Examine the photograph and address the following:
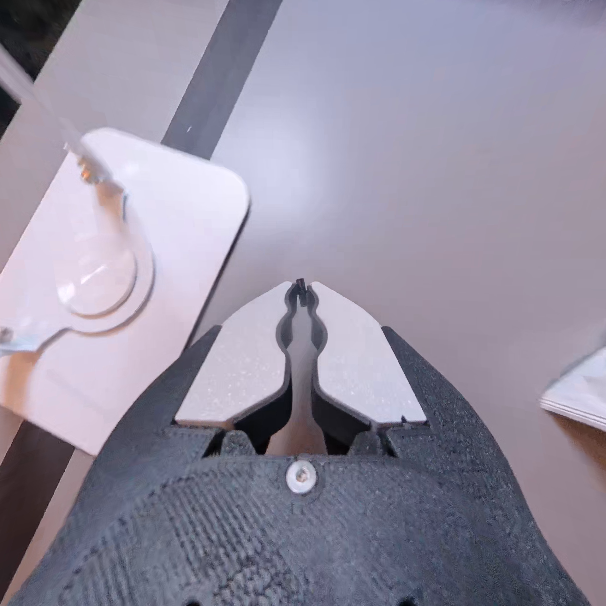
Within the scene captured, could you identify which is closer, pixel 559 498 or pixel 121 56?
pixel 559 498

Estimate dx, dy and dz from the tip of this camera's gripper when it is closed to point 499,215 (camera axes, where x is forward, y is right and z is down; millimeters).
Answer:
(36, 140, -53)

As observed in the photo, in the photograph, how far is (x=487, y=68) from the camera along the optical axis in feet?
0.643

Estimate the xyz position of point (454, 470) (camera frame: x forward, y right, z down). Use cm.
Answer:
(5.5, 3.3, 3.6)

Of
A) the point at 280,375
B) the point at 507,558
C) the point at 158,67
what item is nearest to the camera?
the point at 507,558

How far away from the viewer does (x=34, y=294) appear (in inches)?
7.78

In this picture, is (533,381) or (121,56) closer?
(533,381)

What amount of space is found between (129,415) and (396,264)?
17.2 centimetres

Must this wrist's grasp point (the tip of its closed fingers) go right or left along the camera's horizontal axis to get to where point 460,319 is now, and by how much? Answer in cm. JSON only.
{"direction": "right", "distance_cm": 10.7}

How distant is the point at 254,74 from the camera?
0.215 metres

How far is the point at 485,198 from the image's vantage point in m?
0.183

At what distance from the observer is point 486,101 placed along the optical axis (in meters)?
0.193

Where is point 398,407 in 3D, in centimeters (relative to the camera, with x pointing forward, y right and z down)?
(6.7, 2.5, 2.8)

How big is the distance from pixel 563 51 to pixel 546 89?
0.035 meters

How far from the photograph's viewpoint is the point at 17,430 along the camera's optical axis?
0.189 m

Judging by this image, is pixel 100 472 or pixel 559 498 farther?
pixel 559 498

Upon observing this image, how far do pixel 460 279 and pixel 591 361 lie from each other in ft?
0.284

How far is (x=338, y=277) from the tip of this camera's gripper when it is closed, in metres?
0.050

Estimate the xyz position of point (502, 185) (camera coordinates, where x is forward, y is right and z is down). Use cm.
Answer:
(18.3, 14.4, -8.5)

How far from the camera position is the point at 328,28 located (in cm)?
21.4

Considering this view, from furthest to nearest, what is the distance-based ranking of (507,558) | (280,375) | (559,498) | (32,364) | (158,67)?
(158,67) > (32,364) > (559,498) > (280,375) > (507,558)

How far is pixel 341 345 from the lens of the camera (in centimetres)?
8.7

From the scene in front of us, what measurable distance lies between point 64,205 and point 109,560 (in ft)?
0.862

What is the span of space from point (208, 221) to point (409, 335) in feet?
0.560

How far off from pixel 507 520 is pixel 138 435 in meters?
0.079

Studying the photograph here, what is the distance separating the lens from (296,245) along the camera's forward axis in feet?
0.628

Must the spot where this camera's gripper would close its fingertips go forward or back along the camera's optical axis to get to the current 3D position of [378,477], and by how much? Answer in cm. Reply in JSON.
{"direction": "back", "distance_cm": 9.5}
